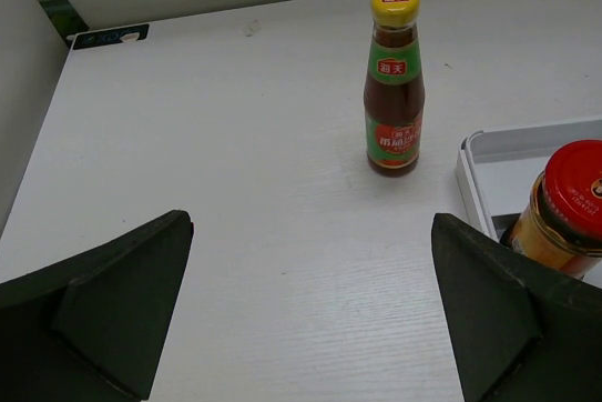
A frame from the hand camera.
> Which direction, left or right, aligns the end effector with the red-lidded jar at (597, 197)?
Right.
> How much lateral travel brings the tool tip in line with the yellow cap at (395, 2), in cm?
Right 5.2 cm.
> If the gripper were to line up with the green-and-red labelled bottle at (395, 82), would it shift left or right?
Right.
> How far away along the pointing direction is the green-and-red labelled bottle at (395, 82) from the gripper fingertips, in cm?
18.6 cm.
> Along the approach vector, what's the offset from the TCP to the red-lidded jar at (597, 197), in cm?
6.5 cm.
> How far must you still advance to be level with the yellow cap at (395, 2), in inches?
7.6 in.
